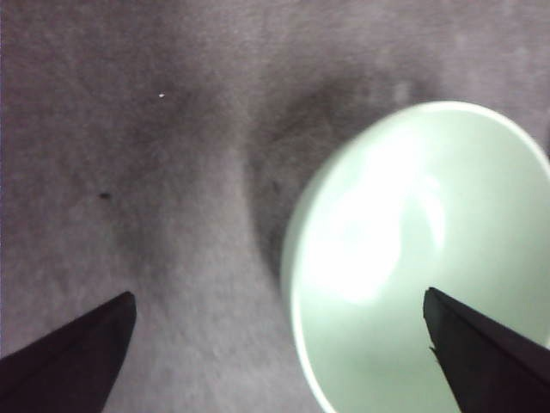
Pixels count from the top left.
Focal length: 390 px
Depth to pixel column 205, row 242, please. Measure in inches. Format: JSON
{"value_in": 6.9}
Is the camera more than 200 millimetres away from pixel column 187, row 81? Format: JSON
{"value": false}
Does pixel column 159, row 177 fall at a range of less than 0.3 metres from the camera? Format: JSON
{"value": true}
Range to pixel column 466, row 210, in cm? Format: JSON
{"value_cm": 20.6}
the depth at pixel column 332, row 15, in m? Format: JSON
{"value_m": 0.189}
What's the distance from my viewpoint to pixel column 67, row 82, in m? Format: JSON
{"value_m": 0.153}
